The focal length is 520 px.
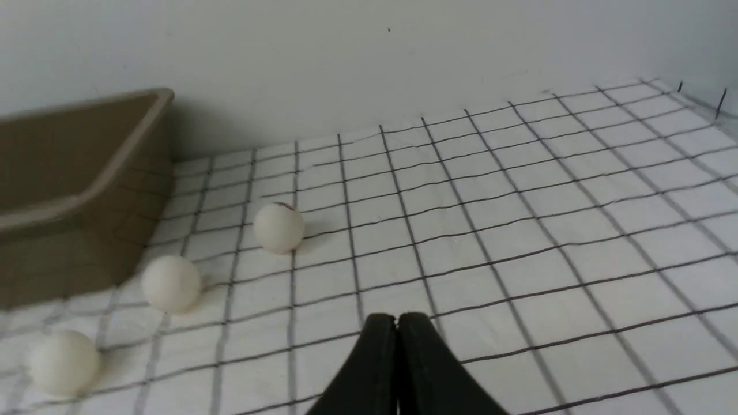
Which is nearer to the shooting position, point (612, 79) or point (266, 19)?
point (266, 19)

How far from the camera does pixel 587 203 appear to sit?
1.330 ft

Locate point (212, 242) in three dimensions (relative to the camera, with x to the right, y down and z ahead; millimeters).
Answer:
(-146, 23, 456)

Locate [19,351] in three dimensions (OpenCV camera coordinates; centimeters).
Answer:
(-27.0, 10.1, 39.1)

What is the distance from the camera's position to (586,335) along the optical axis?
0.30 m

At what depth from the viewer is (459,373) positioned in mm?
88

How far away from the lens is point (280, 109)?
57.4 centimetres

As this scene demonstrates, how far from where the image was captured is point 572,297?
1.074ft

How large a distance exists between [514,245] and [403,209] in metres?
0.10

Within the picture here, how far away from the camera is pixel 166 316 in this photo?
1.277 feet

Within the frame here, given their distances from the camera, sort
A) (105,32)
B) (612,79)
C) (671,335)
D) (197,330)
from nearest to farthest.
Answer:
1. (671,335)
2. (197,330)
3. (105,32)
4. (612,79)

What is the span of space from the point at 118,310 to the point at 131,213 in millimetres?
82

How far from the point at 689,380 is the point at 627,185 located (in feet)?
0.62

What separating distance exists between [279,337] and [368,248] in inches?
3.94

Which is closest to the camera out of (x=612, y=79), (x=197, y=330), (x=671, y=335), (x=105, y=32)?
(x=671, y=335)

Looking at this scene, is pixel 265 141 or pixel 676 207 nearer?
pixel 676 207

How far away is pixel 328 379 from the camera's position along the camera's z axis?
312 millimetres

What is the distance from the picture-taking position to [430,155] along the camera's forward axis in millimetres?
514

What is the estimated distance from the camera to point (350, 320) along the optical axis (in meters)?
0.35

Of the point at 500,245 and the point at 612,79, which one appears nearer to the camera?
the point at 500,245

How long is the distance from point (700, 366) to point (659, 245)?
101 mm

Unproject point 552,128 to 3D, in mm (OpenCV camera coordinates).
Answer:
(169, -87, 515)

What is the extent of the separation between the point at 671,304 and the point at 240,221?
34.6 centimetres
